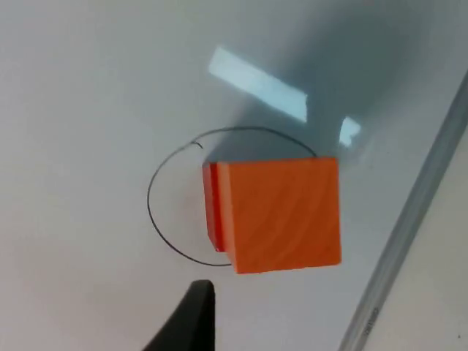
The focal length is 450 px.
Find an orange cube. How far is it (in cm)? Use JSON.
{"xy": [273, 210], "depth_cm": 19.8}
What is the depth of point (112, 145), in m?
0.28
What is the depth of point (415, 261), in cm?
32.3
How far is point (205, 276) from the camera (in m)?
0.30
